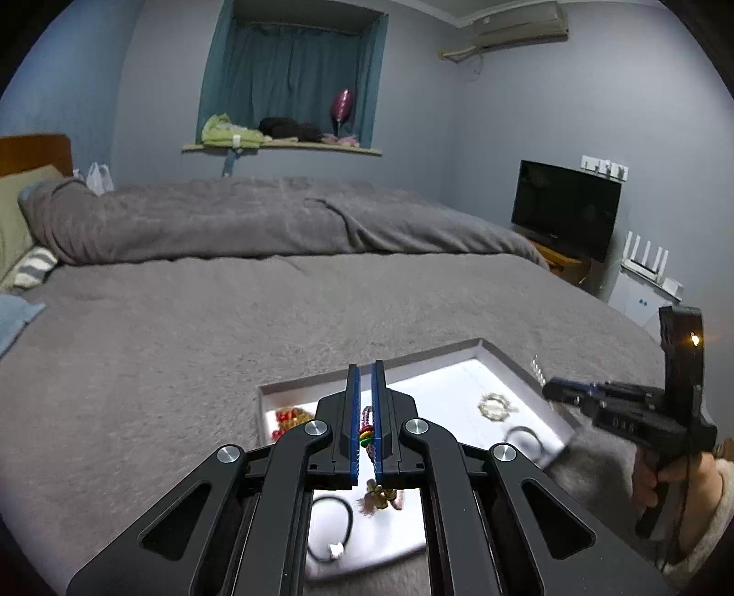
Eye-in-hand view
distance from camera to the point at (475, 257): 32.4 inches
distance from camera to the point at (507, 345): 16.3 inches
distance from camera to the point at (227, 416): 9.9 inches
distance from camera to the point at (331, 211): 29.5 inches
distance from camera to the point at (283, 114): 86.6 inches
